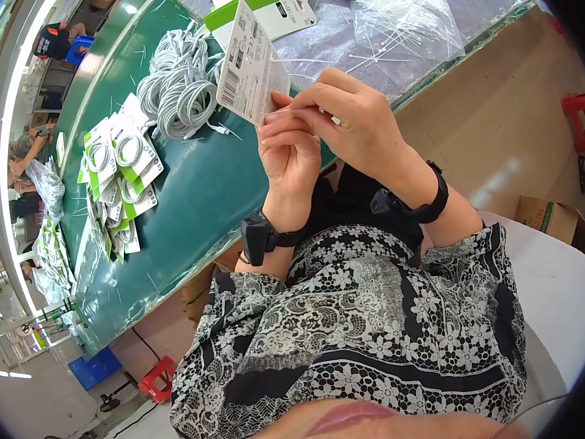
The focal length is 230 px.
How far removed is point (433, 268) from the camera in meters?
0.285

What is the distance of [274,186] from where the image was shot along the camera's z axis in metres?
0.289

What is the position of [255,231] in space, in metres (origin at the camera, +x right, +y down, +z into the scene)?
(-0.047, 0.016, 0.280)

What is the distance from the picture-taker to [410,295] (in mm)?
205

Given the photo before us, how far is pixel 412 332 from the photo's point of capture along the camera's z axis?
175mm

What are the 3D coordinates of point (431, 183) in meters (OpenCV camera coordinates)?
(0.150, -0.037, 0.204)

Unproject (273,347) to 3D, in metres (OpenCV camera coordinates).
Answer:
(-0.018, 0.136, 0.210)

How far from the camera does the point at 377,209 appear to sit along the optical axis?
27.5cm

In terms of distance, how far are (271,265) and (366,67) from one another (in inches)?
14.32

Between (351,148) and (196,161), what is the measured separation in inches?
13.26

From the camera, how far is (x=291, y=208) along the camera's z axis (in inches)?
11.59

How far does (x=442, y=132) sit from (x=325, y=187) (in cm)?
72.6

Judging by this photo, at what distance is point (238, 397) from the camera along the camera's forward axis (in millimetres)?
164

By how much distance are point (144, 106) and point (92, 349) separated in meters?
2.103

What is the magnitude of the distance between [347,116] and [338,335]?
212 millimetres

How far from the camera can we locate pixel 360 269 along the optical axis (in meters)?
0.272

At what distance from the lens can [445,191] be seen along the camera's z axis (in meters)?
0.210

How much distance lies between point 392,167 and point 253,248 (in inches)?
7.73
